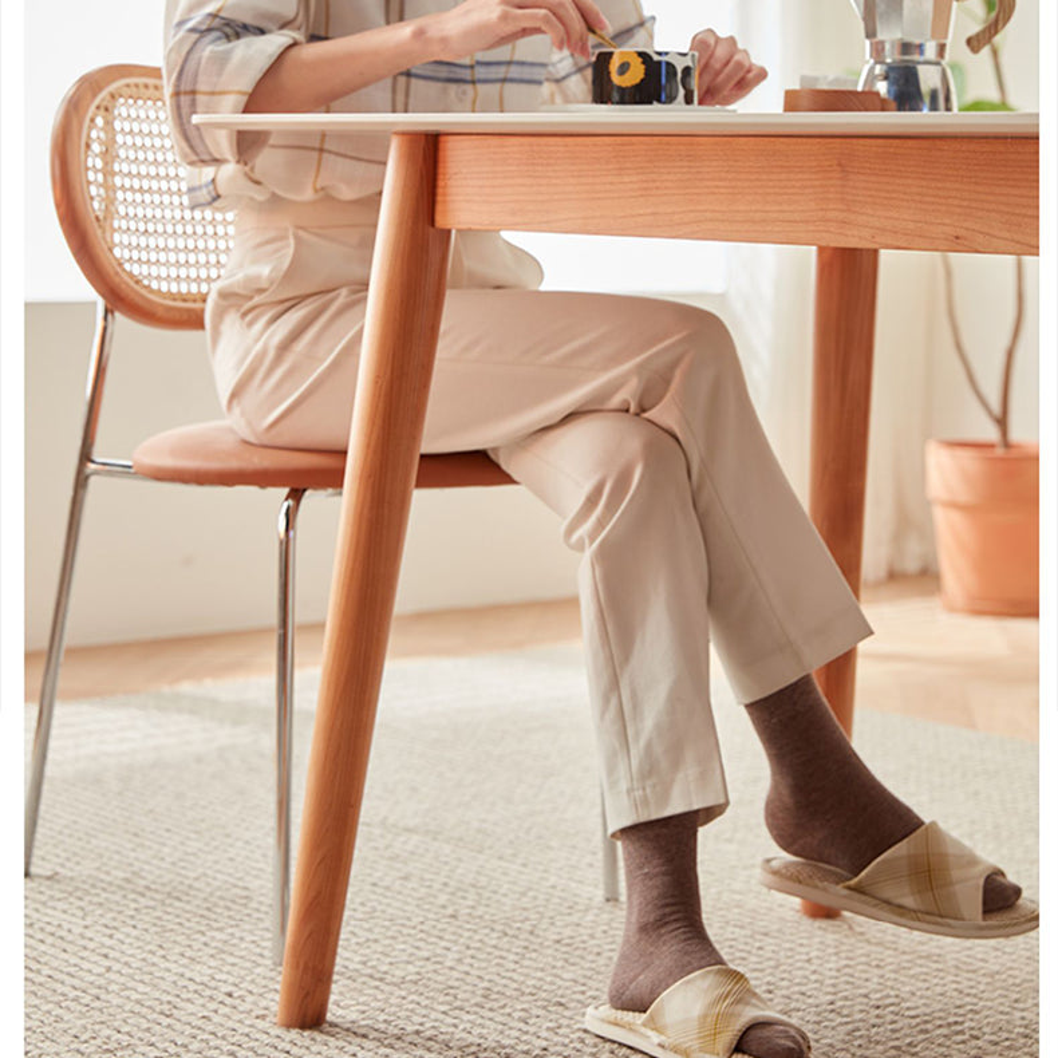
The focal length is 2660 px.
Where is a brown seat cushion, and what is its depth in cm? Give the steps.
Position in the image: (283, 465)
Edge pixels: (133, 454), (513, 481)
Span in pixels = √((513 - 133)² + (481 - 454)²) = 381 px
Actual span ≈ 35.7 cm
Depth = focal length · actual span / span in pixels = 2660 · 35.7 / 381 = 249.2 cm
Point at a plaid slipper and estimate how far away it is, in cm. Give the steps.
Position in the image: (908, 887)
Edge pixels: (761, 868), (1037, 908)
Span in pixels = √((1037 - 761)² + (908 - 868)²) = 279 px
Actual span ≈ 25.3 cm
Depth = focal length · actual span / span in pixels = 2660 · 25.3 / 279 = 241.2 cm
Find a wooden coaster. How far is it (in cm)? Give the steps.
Position in the image: (833, 101)
Edge pixels: (784, 99), (895, 103)
Span in pixels = √((895 - 784)² + (103 - 99)²) = 111 px
Actual span ≈ 9.0 cm
Depth = focal length · actual span / span in pixels = 2660 · 9.0 / 111 = 215.7 cm
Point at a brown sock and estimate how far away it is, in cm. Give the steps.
Position in the image: (832, 790)
Edge pixels: (746, 707), (998, 908)
Span in pixels = √((998 - 746)² + (908 - 707)²) = 322 px
Actual span ≈ 29.4 cm
Depth = focal length · actual span / span in pixels = 2660 · 29.4 / 322 = 242.9 cm
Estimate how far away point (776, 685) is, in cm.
235.6
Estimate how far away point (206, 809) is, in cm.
309.7
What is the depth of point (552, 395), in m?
2.326
